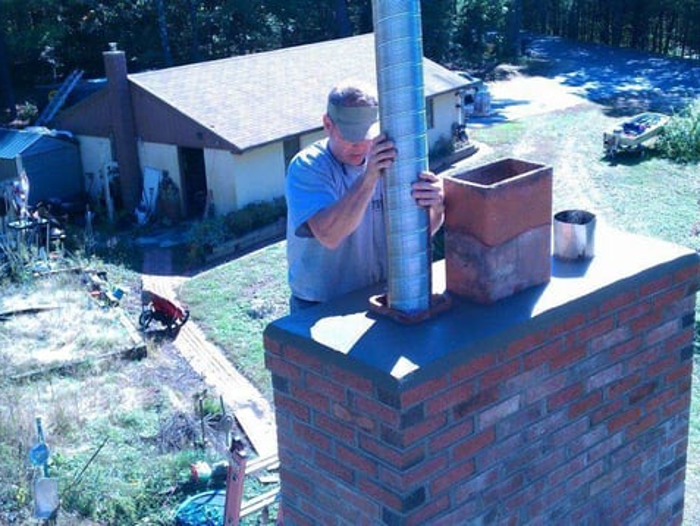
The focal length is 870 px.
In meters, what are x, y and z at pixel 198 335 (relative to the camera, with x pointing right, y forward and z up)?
(-2.25, 13.12, -1.08)

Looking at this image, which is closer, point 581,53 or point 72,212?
point 72,212

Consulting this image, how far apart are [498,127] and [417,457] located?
24.6 metres

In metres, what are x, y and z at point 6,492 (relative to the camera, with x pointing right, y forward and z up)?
(-3.07, 7.95, -2.05)

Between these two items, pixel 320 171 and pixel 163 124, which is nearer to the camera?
pixel 320 171

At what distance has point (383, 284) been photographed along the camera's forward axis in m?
3.29

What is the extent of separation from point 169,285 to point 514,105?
17791 mm

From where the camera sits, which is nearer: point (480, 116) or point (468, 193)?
point (468, 193)

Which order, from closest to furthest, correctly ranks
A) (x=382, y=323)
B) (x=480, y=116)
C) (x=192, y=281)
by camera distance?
(x=382, y=323) → (x=192, y=281) → (x=480, y=116)

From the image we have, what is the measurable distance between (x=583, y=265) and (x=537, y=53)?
39241 mm

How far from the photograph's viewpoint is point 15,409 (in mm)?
9635

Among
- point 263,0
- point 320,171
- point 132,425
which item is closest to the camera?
point 320,171

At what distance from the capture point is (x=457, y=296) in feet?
9.84

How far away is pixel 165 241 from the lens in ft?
59.0

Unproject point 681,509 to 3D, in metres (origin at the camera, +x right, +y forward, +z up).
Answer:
(1.38, 3.60, -1.03)

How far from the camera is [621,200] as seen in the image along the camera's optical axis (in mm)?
18334

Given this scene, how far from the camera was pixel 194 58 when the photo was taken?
32974mm

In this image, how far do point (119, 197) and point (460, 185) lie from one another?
746 inches

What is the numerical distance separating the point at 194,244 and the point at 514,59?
25.2 metres

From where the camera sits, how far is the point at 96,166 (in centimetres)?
2164

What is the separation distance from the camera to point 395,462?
8.26 feet

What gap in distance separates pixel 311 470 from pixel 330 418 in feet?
0.84

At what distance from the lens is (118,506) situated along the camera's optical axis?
790 cm
